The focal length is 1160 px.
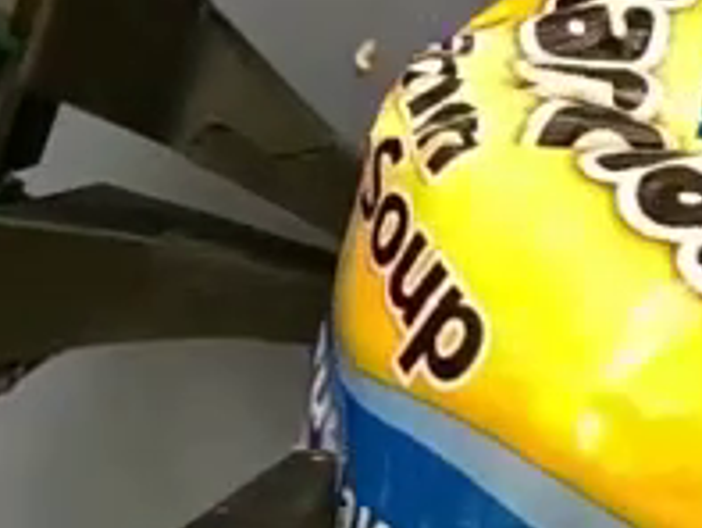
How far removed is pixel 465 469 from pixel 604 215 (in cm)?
2.1

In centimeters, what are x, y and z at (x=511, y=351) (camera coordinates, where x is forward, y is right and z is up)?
(8.4, 1.2, -0.6)

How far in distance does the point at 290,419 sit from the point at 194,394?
0.02 meters

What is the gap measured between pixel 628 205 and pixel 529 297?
0.01 metres

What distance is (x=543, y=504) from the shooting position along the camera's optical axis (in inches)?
3.15

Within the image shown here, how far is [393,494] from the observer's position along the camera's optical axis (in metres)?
0.09

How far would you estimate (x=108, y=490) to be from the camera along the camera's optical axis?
0.737 feet

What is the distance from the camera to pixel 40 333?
0.15 m

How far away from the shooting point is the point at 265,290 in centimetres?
17.0

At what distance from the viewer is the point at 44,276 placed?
15.3 centimetres

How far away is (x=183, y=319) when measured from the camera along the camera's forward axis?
6.53 inches

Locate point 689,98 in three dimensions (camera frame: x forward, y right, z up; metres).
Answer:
(0.099, 0.030, 0.014)

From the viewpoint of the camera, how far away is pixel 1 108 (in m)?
0.15

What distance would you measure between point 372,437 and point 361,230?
22mm

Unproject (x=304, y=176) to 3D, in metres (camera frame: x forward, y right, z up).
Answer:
(0.170, -0.006, 0.012)

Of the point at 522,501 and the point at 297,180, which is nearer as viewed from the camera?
the point at 522,501

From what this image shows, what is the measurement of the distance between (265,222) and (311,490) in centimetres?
12.3

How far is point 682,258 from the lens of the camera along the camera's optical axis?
0.08 m

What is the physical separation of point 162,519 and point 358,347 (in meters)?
0.13
